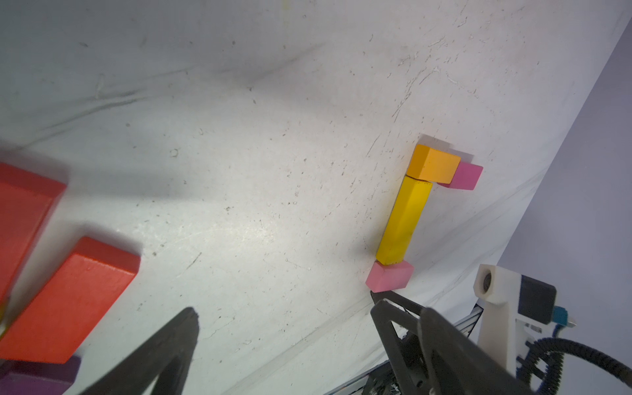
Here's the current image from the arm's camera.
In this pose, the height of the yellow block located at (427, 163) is 16 mm.
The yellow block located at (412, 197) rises 15 mm from the work surface.
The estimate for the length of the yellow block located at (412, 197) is 90 mm.
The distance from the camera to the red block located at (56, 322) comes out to 107 mm.
